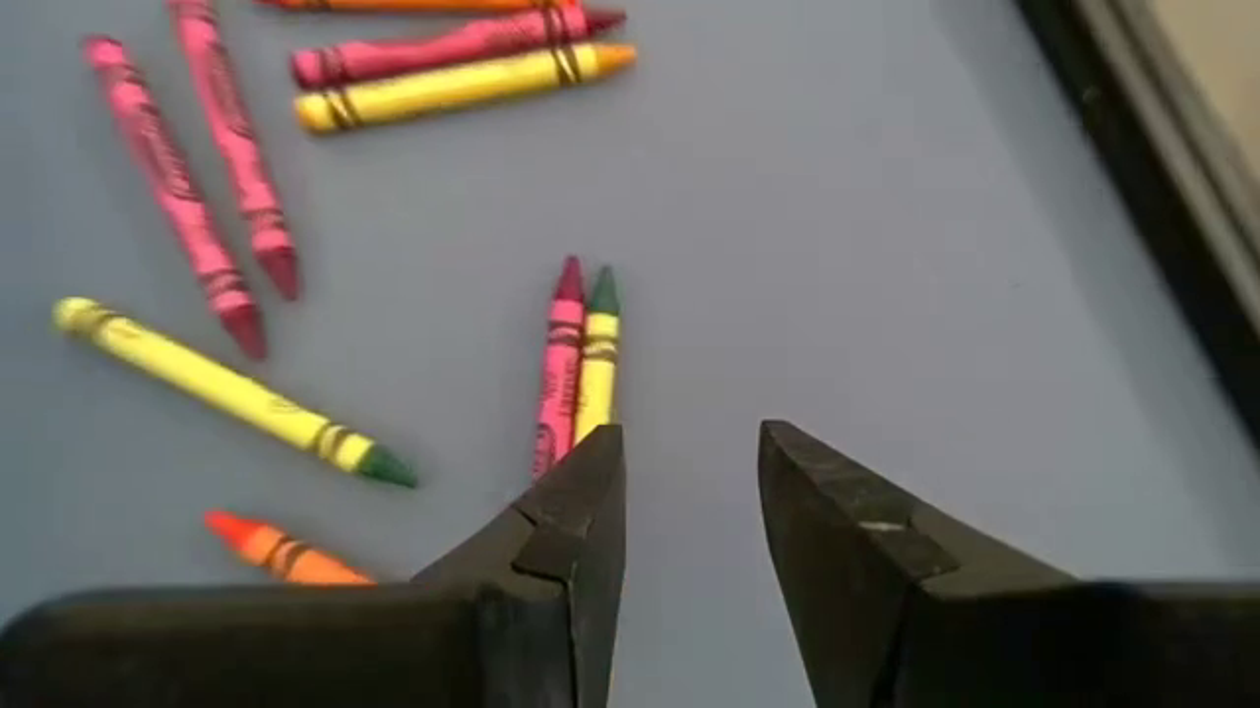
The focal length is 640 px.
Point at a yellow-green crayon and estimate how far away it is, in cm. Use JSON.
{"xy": [85, 317], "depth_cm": 14.5}
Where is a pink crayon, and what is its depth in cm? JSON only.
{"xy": [493, 38], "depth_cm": 17.3}
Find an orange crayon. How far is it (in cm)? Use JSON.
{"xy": [304, 567], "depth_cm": 14.2}
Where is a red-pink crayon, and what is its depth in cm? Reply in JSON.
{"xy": [142, 126], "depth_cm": 15.6}
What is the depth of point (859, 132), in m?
0.189
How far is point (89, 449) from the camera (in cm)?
14.7
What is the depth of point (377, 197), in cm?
16.7
